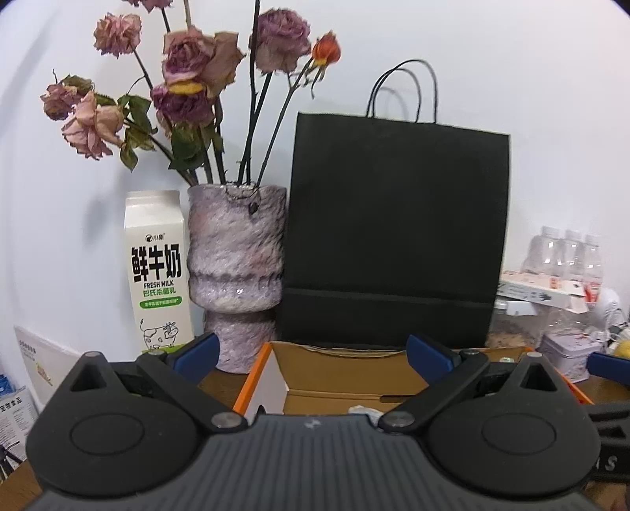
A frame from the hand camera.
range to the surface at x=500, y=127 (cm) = 36.4
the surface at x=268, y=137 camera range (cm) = 40.6
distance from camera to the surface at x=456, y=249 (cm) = 29.8
